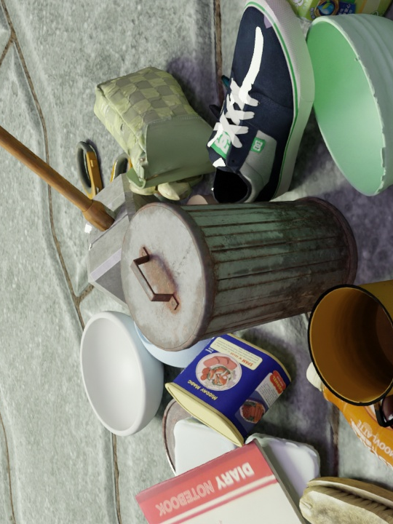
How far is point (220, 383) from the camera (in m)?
0.721
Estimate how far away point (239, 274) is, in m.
0.568
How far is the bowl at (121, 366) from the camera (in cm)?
95.0
